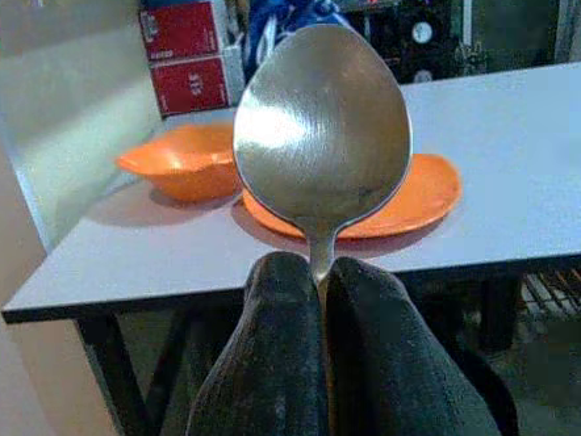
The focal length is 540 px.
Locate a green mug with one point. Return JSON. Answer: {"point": null}
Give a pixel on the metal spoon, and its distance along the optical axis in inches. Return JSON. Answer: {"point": [321, 138], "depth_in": 5}
